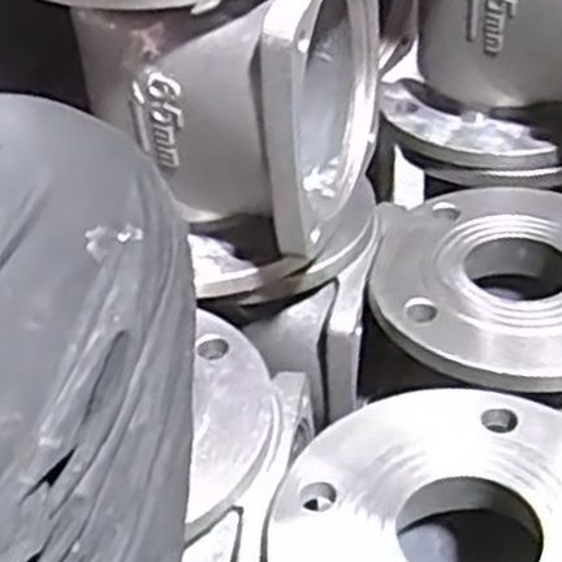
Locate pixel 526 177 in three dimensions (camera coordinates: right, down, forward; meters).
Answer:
(0.168, -0.071, 0.669)

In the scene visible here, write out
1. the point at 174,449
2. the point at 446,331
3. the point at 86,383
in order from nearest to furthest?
1. the point at 86,383
2. the point at 174,449
3. the point at 446,331

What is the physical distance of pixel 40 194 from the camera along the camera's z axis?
0.318m

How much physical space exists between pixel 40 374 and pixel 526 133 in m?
0.468

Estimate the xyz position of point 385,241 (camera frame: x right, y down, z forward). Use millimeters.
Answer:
(67, -26, 634)

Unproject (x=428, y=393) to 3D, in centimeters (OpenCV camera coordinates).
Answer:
(7.7, 5.8, 51.8)

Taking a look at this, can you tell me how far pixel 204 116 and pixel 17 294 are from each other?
234 millimetres

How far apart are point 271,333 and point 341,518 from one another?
192 mm

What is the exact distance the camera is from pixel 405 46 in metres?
0.736

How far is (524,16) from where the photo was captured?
61.1 cm

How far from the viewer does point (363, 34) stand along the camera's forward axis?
569 millimetres

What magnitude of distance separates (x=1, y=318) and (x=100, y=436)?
50mm

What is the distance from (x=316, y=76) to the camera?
62.5 centimetres

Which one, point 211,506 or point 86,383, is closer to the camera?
point 86,383

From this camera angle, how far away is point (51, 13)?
0.542 m

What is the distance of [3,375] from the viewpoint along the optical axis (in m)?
0.302

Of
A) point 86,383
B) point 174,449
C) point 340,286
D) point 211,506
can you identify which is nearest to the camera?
point 86,383

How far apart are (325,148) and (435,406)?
19.6 cm

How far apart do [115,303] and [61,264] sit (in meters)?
0.021

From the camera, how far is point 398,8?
2.341 feet

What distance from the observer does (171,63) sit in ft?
1.673

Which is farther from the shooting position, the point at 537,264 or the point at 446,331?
the point at 537,264

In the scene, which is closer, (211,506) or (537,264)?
(211,506)
